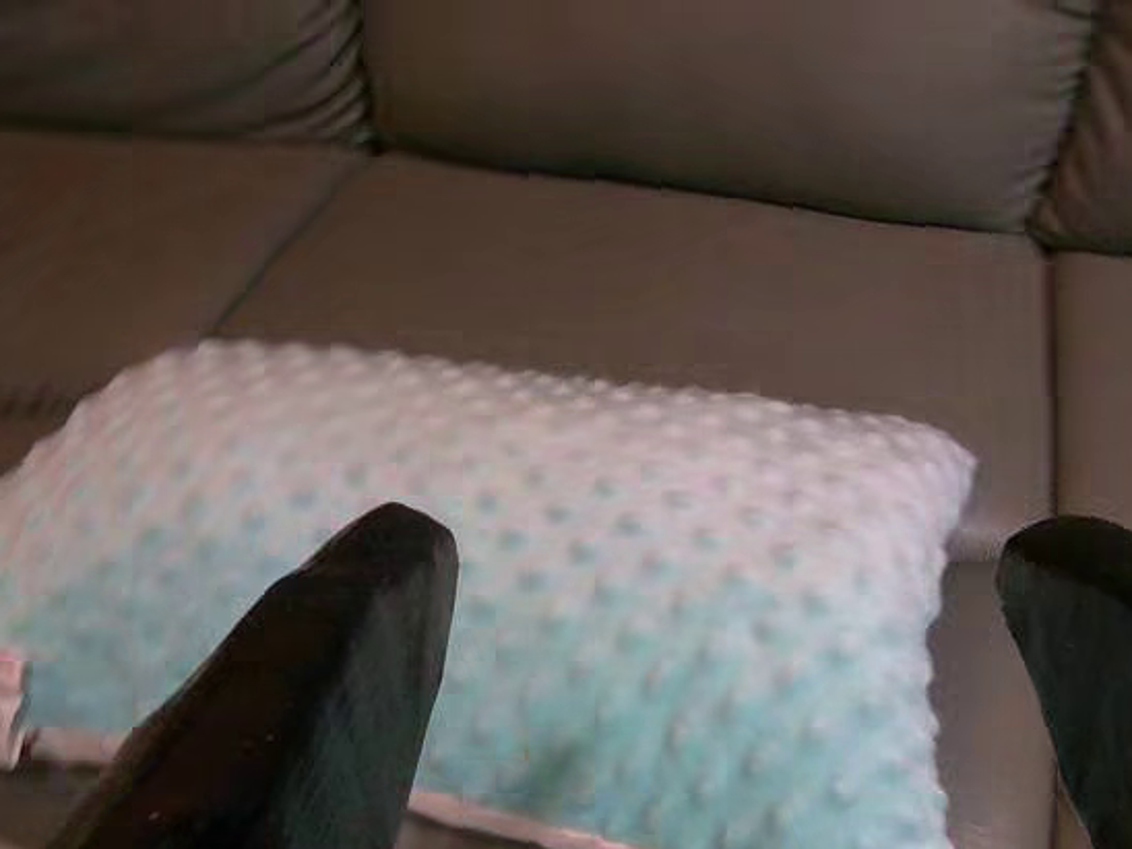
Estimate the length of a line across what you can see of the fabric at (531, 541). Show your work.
Physical size ≈ 18.5 cm
Edge pixels: (460, 797), (577, 381)
Size in pixels = sqrt((577 - 460)^2 + (797 - 381)^2) = 432 px
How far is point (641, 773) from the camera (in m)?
0.300
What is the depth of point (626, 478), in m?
0.342
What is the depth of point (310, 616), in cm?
7.3
